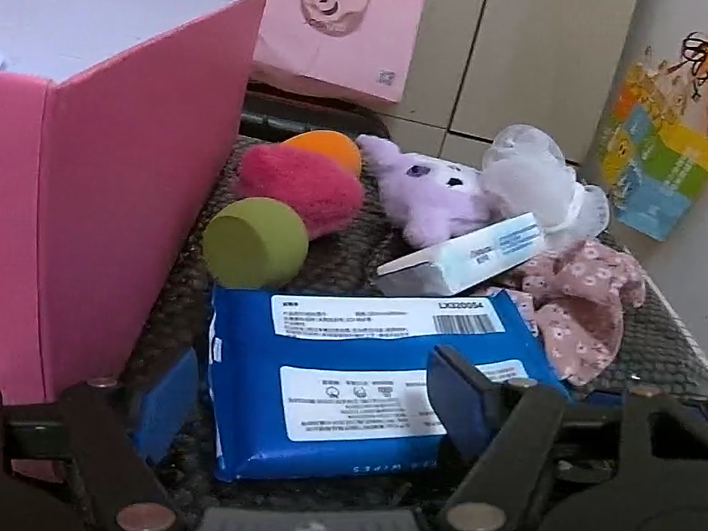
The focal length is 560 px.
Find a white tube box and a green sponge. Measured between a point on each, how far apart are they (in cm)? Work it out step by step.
White tube box: at (481, 252), depth ≈ 23.3 cm
Green sponge: at (253, 241), depth ≈ 21.8 cm
Difference across the image ≈ 9.6 cm
Depth difference = 23.3 - 21.8 = 1.5 cm
Distance = √(difference across the image² + depth difference²) = √(9.6² + 1.5²) = 9.7 cm
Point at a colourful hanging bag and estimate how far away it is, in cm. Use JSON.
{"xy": [661, 165], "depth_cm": 73.0}
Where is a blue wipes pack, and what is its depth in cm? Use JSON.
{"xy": [374, 361], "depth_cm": 19.1}
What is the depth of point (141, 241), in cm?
16.8
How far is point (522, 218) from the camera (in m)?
0.26
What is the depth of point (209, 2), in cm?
33.0
